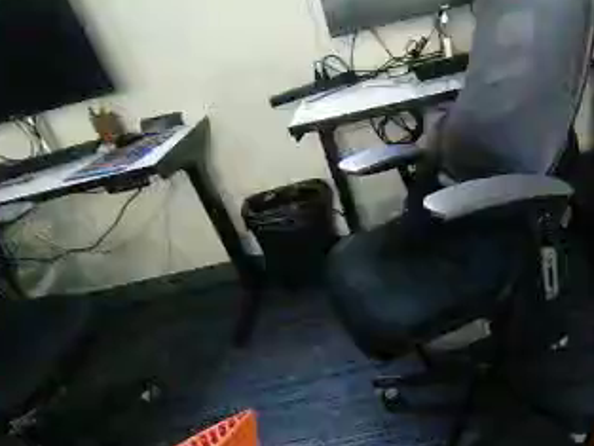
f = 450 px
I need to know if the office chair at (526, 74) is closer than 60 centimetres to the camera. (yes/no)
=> No.
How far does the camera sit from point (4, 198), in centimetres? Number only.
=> 178
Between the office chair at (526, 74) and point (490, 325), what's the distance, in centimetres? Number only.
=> 51
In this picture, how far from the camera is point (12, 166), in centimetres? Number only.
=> 219
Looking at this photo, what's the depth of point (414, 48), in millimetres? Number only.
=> 1856
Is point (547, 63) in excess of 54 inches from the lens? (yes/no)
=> No.
